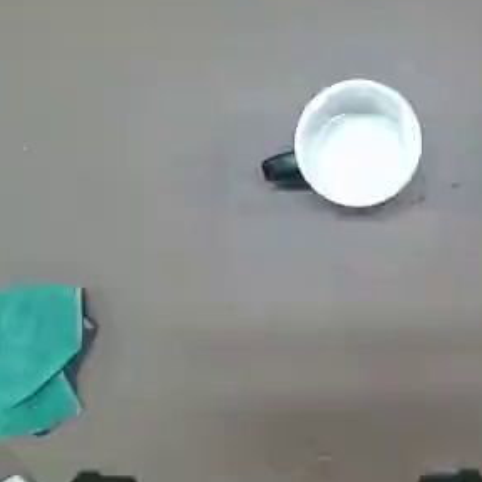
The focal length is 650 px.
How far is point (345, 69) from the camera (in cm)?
56.8
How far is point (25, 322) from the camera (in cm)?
56.7
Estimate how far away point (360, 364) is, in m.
0.591
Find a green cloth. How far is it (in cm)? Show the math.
Position in the image: (7, 390)
Endpoints: (10, 288), (10, 435)
Size in the image = 435 - 288 = 147 px
True size: about 13.2 cm
Distance = focal length * true size / size in the image = 650 * 13.2 / 147 = 58.4 cm
